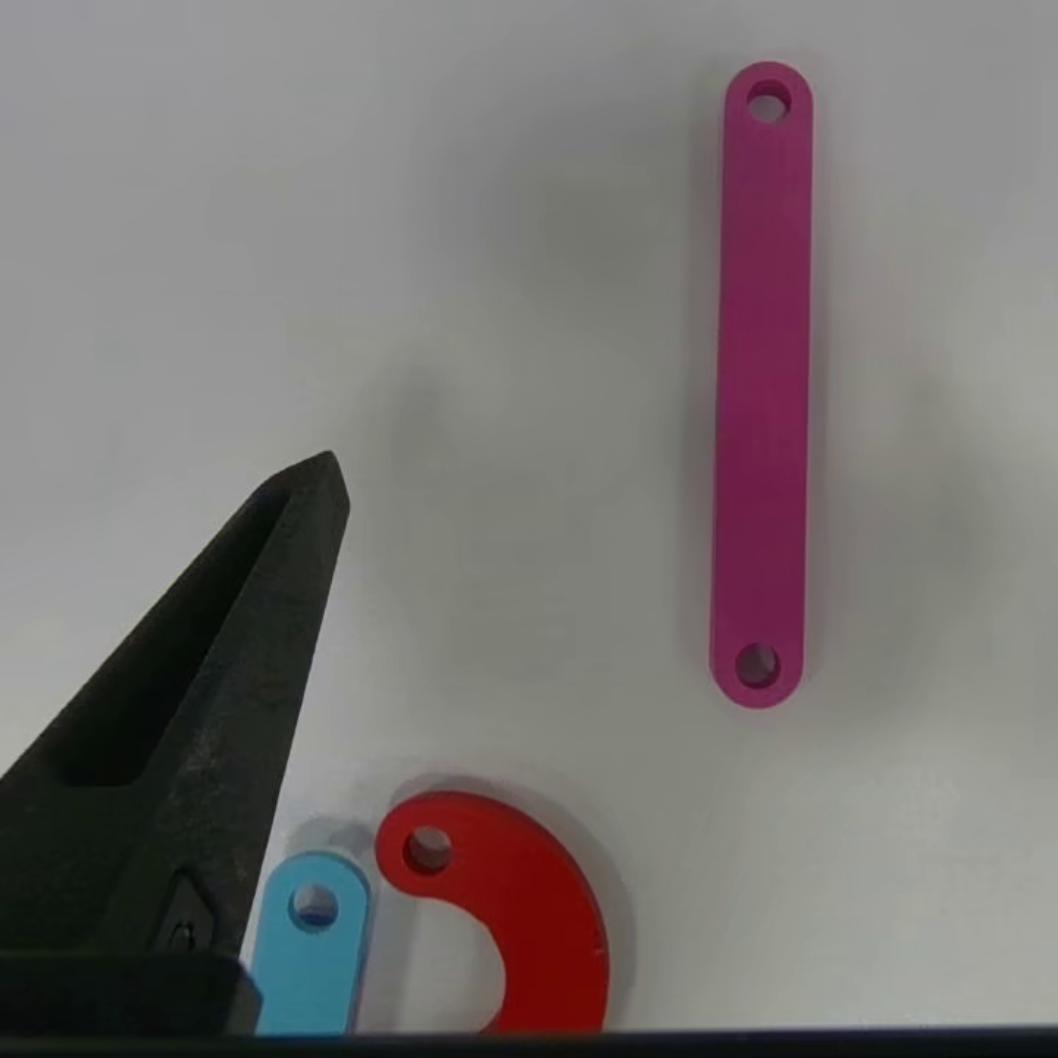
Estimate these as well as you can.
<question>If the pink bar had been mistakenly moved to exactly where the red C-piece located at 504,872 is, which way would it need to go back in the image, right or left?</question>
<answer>right</answer>
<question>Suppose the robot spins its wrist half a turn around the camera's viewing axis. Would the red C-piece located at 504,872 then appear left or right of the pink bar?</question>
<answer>right</answer>
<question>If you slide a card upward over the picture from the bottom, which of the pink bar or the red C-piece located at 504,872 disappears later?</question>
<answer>the pink bar</answer>
